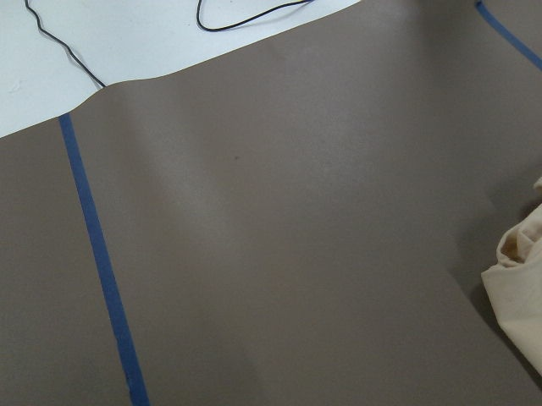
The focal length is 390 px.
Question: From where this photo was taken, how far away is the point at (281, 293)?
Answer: 263 millimetres.

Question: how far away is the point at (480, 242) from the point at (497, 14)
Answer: 247 millimetres.

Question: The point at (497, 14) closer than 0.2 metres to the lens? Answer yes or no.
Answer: No.

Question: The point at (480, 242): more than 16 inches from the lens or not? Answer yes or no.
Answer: No.

